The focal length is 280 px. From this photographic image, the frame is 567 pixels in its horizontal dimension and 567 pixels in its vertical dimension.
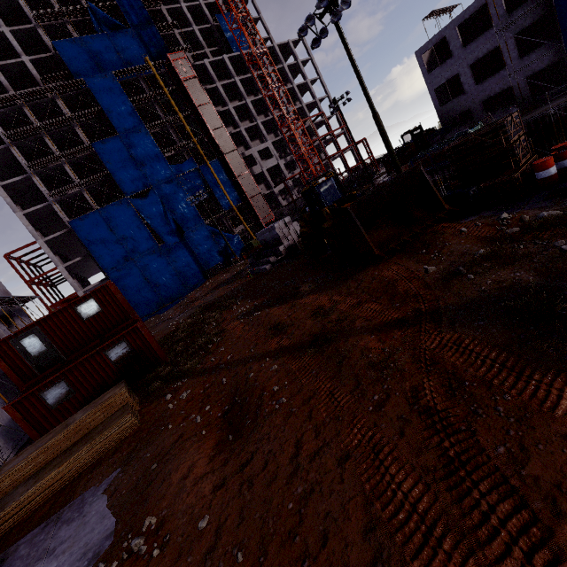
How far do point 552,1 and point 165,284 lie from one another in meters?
51.1

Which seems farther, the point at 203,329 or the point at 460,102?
the point at 460,102

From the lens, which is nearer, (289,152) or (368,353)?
(368,353)

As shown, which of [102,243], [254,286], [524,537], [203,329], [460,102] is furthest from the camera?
[102,243]

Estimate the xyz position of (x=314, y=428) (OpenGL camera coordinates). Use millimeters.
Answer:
(619, -2852, -5582)

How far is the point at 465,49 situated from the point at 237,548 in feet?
143

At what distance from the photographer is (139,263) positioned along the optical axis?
41.1 m

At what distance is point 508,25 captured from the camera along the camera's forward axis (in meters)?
25.9

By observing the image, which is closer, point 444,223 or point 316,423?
point 316,423

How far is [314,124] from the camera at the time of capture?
61.2 m

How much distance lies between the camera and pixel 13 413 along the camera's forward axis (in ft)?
39.3

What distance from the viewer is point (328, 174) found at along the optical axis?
1521cm

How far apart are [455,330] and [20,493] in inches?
488

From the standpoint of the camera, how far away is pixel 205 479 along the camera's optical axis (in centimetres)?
577

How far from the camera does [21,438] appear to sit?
48.4 ft

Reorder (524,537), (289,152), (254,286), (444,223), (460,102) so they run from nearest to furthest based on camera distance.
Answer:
1. (524,537)
2. (444,223)
3. (254,286)
4. (460,102)
5. (289,152)

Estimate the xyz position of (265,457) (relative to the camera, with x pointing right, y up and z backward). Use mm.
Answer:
(-357, -3418, -5566)

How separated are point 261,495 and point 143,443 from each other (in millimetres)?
5457

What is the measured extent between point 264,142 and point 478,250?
5791 centimetres

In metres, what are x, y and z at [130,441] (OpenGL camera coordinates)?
(-4.82, -4.99, -8.94)

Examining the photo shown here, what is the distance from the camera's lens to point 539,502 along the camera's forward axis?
302cm

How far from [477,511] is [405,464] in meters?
1.00

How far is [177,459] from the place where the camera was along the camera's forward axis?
6684 millimetres
